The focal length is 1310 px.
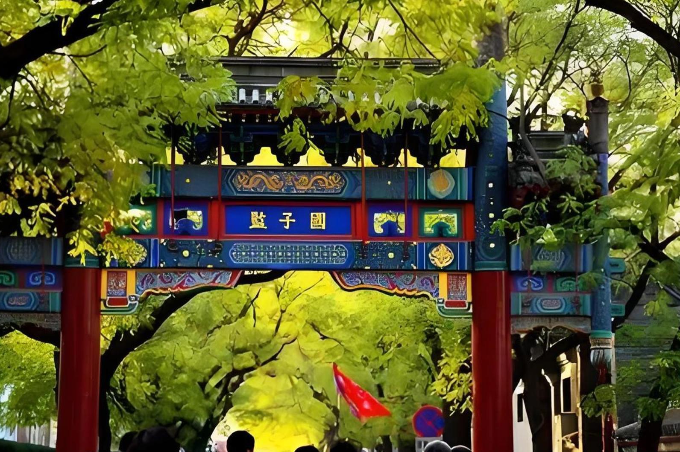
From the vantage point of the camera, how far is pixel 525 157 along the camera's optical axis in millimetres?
20612

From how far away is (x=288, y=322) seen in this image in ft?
104

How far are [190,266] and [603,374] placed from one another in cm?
668

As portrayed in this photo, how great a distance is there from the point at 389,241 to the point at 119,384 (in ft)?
41.7

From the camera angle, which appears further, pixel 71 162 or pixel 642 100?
pixel 642 100

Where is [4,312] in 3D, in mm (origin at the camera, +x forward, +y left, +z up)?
(19613, 5029, -1298)

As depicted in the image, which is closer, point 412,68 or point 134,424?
point 412,68

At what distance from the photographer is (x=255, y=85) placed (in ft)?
65.7

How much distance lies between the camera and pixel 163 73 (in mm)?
13666

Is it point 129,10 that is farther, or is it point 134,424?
point 134,424

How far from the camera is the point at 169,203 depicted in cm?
2007

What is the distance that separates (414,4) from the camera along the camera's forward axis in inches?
460

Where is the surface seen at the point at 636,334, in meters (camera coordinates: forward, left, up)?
(22.72, -5.09, -1.87)

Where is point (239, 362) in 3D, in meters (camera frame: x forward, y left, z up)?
(33.06, 2.53, -3.44)

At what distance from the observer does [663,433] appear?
93.5ft

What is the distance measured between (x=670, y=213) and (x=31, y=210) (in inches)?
401

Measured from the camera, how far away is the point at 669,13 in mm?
19682

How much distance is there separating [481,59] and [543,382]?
8464 mm

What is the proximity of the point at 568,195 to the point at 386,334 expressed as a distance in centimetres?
1057

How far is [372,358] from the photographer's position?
107ft

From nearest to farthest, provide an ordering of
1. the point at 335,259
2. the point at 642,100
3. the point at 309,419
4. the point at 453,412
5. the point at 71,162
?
the point at 71,162, the point at 335,259, the point at 642,100, the point at 453,412, the point at 309,419

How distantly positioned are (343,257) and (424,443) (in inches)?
356

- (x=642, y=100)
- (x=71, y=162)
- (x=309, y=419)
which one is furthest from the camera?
(x=309, y=419)
